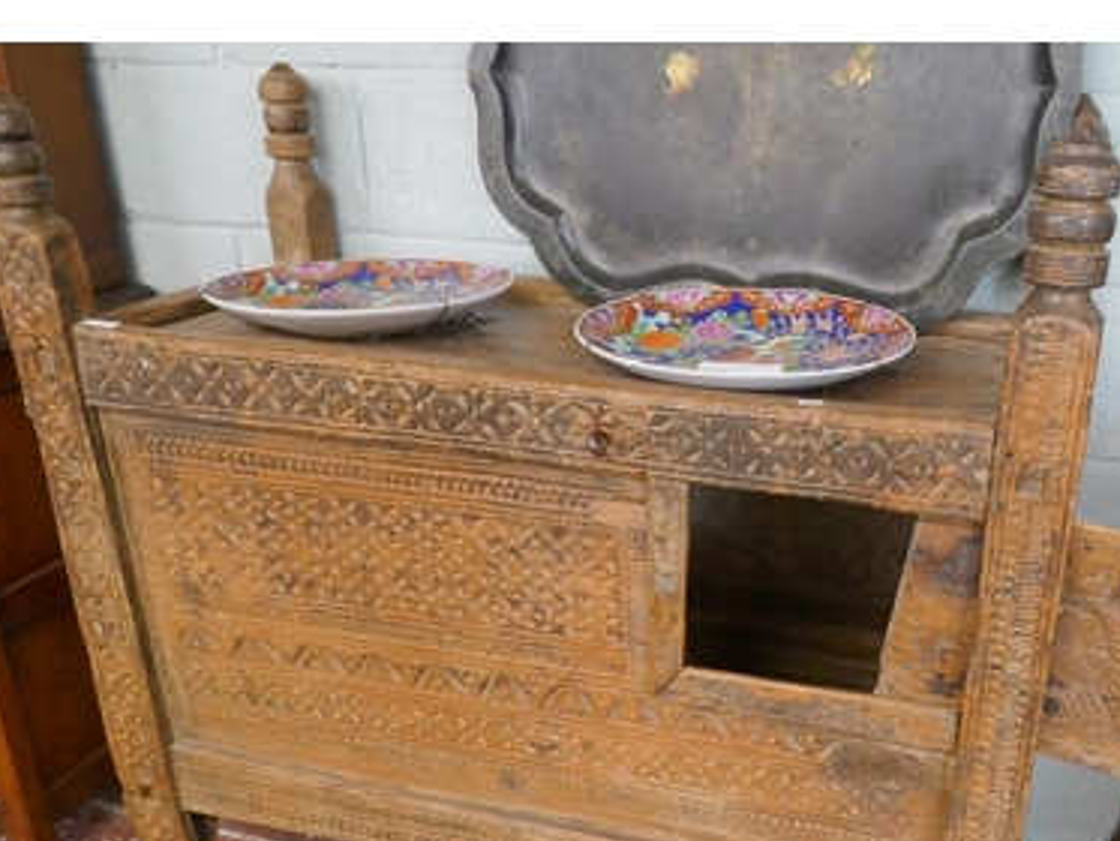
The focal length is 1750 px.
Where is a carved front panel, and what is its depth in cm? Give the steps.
Position in the image: (481, 650)
Endpoints: (121, 494), (932, 824)
Apparent span = √((932 - 121)² + (824 - 494)²) = 876 px
Real span ≈ 81.3 cm
Distance = focal length × real span / apparent span = 1750 × 81.3 / 876 = 162.4 cm
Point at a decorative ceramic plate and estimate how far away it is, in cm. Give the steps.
Position in the image: (746, 337)
Endpoints: (578, 334), (911, 340)
Apparent span = √((911 - 578)² + (340 - 334)²) = 333 px
Real span ≈ 31.1 cm
Distance = focal length × real span / apparent span = 1750 × 31.1 / 333 = 163.4 cm
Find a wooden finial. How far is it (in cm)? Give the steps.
Position in the image: (295, 172)
Endpoints: (280, 61), (304, 259)
Apparent span = √((304 - 280)² + (259 - 61)²) = 199 px
Real span ≈ 21.8 cm
Distance = focal length × real span / apparent span = 1750 × 21.8 / 199 = 191.7 cm
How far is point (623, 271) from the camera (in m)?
1.810
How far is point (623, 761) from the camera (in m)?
1.628
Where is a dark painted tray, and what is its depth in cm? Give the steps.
Position in the image: (770, 163)
Endpoints: (481, 157), (1034, 163)
Apparent span = √((1034 - 481)² + (163 - 157)²) = 553 px
Real span ≈ 55.0 cm
Distance = focal length × real span / apparent span = 1750 × 55.0 / 553 = 174.1 cm
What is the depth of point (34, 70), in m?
1.883
